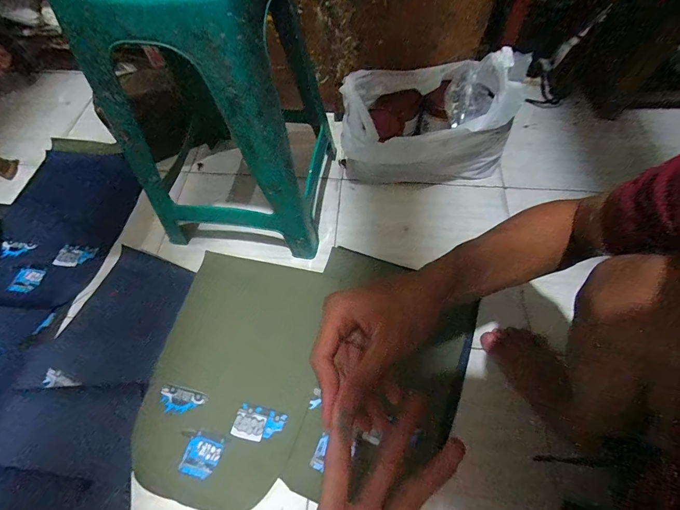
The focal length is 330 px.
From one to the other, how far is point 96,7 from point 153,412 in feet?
1.98

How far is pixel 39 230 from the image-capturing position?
793mm

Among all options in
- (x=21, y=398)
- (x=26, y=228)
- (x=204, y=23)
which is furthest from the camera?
(x=26, y=228)

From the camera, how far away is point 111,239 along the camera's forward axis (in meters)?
0.77

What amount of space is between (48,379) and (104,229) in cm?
33.2

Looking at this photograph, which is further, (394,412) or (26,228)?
(26,228)

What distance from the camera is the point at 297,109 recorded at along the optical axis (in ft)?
2.67

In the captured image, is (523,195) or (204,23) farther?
(523,195)

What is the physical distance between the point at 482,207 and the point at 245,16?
614mm

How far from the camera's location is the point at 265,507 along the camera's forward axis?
0.53 m

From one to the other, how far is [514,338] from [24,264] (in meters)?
1.05

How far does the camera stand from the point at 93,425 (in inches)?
23.25

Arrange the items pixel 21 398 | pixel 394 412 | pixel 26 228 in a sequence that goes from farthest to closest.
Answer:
pixel 26 228
pixel 21 398
pixel 394 412

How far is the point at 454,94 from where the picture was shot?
726 mm

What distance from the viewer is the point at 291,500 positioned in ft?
1.76

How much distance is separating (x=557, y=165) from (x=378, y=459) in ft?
2.99

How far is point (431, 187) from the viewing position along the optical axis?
826mm

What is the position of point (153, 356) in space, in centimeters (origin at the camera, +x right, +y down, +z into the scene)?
(-35.9, 19.6, 64.0)

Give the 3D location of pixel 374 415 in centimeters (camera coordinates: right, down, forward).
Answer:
(2.6, 12.1, 24.9)

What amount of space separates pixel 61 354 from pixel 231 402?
0.36m

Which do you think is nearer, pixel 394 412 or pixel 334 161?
pixel 394 412

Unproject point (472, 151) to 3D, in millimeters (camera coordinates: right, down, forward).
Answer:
(298, -233, 743)

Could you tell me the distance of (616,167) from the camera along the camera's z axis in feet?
2.83
